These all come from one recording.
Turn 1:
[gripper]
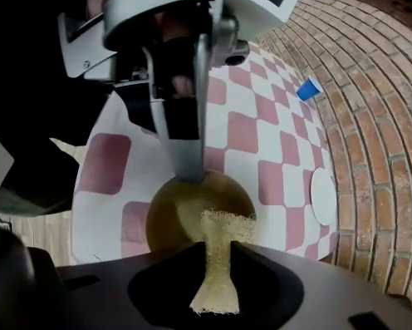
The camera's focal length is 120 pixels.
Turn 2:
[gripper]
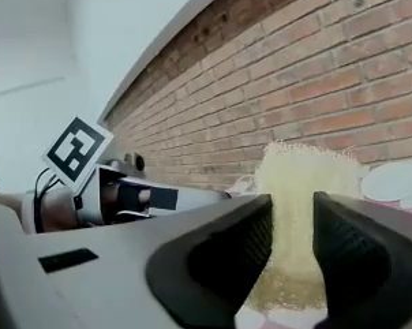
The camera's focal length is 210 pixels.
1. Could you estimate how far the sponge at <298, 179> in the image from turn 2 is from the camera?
0.125 m.
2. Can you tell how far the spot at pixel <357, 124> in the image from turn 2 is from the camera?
0.468 m.
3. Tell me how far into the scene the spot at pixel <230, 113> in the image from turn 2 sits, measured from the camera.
0.859 m.
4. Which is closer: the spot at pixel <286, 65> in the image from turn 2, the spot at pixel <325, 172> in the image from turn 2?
The spot at pixel <325, 172> in the image from turn 2.
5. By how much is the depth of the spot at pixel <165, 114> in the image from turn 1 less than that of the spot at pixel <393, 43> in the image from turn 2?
0.211 m.
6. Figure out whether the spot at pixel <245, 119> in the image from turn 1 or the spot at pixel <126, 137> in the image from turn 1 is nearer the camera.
The spot at pixel <126, 137> in the image from turn 1.
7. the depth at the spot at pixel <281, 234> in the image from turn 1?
0.193 m.
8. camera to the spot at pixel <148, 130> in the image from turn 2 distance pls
1.669 m.
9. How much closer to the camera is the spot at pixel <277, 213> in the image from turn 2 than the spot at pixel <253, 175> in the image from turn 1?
0.090 m.
